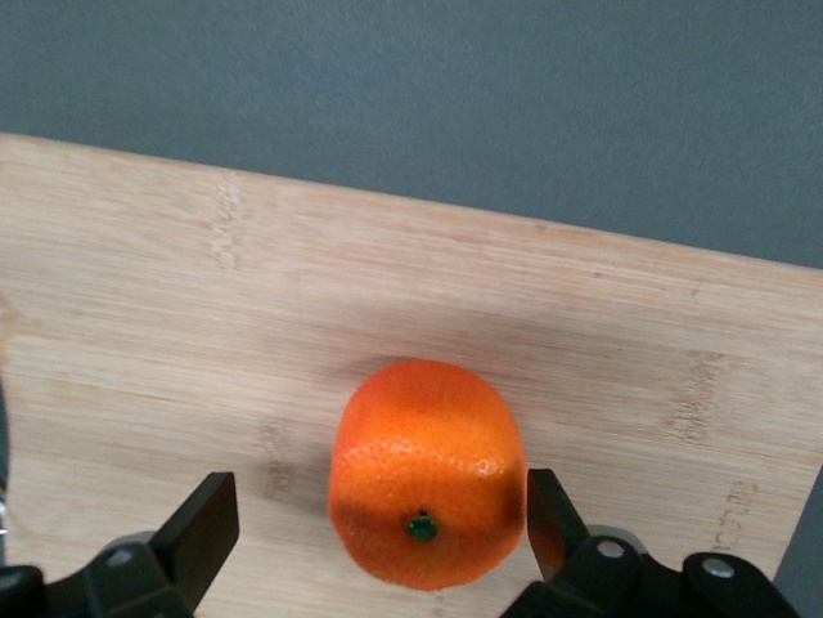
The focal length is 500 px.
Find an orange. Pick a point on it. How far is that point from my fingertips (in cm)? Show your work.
Where the fingertips would meet: pixel (384, 503), depth ≈ 16.4 cm
Orange: pixel (427, 483), depth ≈ 14.1 cm
Ahead = object depth - fingertip depth = 14.1 - 16.4 = -2.3 cm
Right of the fingertips ≈ 1.4 cm
Down from the fingertips ≈ -1.4 cm
Total distance = √(ahead² + right² + down²) = √((-2.3)² + 1.4² + (-1.4)²) = 3.0 cm
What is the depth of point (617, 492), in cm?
19.8
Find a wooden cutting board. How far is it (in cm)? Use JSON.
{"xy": [198, 314], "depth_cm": 19.0}
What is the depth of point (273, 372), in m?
0.19
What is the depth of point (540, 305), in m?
0.18
